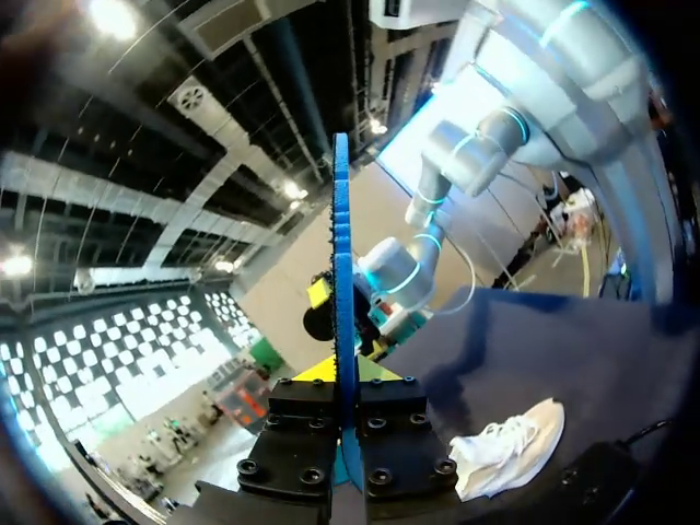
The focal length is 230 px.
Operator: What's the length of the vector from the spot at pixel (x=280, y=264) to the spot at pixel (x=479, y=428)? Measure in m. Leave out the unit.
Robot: 2.53
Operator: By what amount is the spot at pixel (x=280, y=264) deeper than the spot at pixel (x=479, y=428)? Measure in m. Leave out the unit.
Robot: 2.26
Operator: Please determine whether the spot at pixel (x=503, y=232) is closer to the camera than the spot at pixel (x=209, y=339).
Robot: Yes
